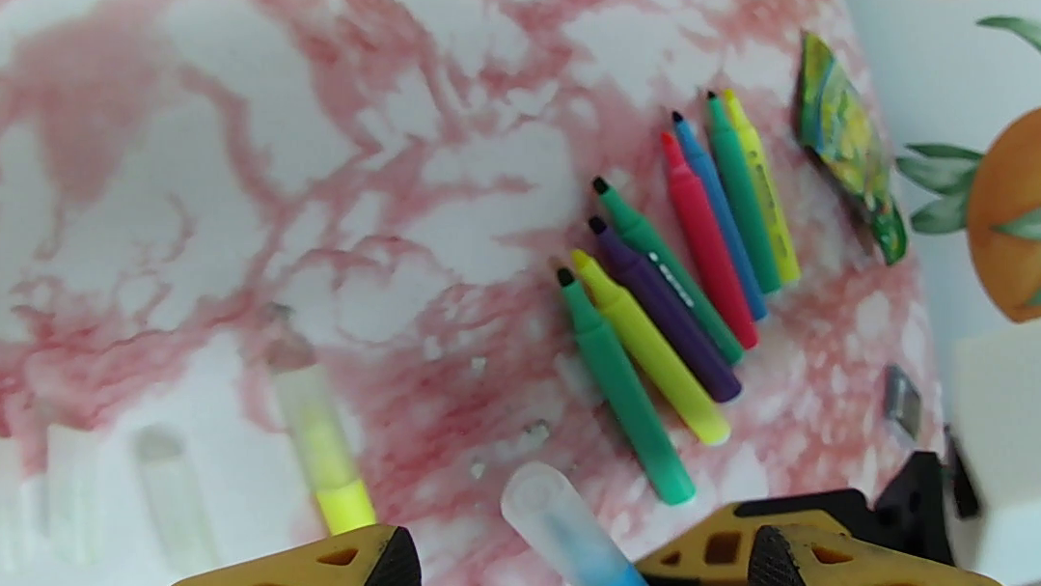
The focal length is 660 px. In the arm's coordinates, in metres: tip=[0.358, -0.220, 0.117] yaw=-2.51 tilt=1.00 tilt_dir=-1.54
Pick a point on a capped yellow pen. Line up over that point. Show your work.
Capped yellow pen: pixel (328, 452)
Where the gripper would land: (294, 475)
Gap right in the image ≈ 0.006 m
Gap up in the image ≈ 0.009 m
Image right, in the arm's axes = (cos(yaw), sin(yaw)) = (cos(-2.51), sin(-2.51)) = (-0.807, -0.590)
Image up, in the arm's axes = (-sin(yaw), cos(yaw)) = (0.590, -0.807)
Move = gap right × image right + gap up × image up = 0.006 × (-0.807, -0.590) + 0.009 × (0.590, -0.807) = (0.000, -0.011) m
Target = tip + move = (0.358, -0.220) + (0.000, -0.011) = (0.358, -0.231) m
Length of the move = √(0.000² + (-0.011)²) = 0.011 m
Lined up already (within 0.02 m)? 0.011 < 0.02, so yes
